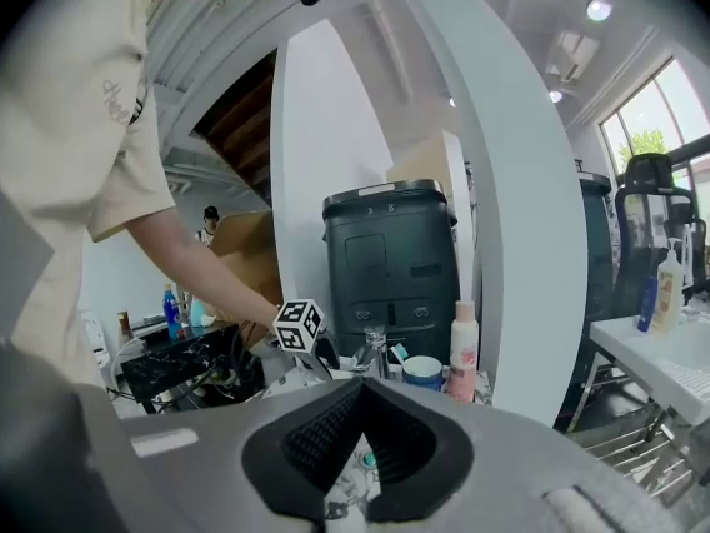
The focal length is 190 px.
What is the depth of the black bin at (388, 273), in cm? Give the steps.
Real size ~ 49.8 cm
Opposite edges: (331, 278), (457, 269)
Size in the image = sqrt((457 - 331)**2 + (278 - 269)**2) = 126 px
Distance = focal length * real size / size in the image = 190 * 49.8 / 126 = 75.1 cm
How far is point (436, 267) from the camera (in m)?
0.659
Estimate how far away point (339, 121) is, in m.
1.215
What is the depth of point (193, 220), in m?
2.327
